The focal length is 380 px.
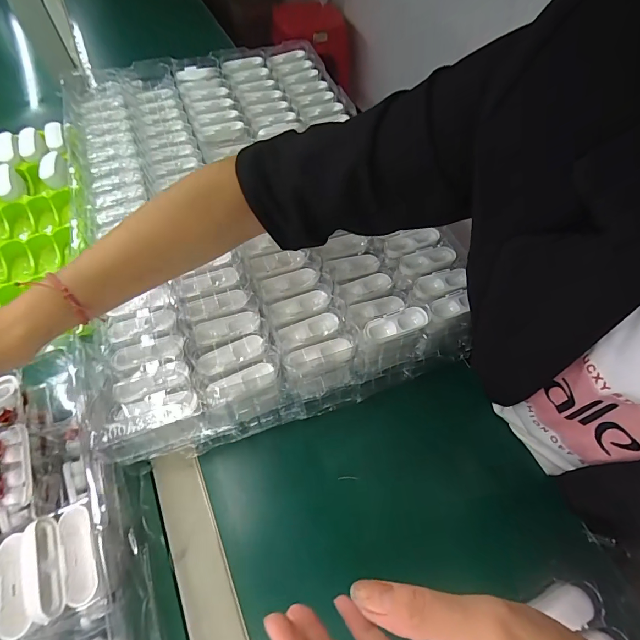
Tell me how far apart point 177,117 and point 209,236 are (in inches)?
14.17

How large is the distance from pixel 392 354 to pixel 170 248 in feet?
0.714

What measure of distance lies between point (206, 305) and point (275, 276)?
0.079 meters

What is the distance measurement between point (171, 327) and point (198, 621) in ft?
0.821

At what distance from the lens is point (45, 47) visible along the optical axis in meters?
0.633

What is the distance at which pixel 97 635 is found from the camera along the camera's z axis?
11.23 inches

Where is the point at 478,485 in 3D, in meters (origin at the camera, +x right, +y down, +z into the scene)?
(0.165, 0.173, 0.396)

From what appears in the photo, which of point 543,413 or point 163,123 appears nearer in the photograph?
point 543,413

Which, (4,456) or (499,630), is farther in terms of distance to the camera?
(4,456)

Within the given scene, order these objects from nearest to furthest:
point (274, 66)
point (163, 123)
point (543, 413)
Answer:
point (543, 413) < point (163, 123) < point (274, 66)

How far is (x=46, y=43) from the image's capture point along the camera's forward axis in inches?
24.64

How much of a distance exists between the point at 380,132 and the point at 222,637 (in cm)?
40.2

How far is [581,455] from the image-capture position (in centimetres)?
28.1

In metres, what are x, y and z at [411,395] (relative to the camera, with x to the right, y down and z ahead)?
(0.097, 0.079, 0.401)

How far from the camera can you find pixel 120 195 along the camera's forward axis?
483mm

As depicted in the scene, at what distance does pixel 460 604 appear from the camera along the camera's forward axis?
0.565 feet

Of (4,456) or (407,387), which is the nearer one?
(4,456)

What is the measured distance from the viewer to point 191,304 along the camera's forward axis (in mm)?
387

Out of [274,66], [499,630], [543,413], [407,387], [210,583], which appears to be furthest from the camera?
[274,66]

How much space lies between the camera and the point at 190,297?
1.287 ft

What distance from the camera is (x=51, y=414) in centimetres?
37.3

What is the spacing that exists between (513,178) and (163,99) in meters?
0.578

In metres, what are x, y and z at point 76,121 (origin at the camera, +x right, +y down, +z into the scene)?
(-0.344, -0.280, 0.536)
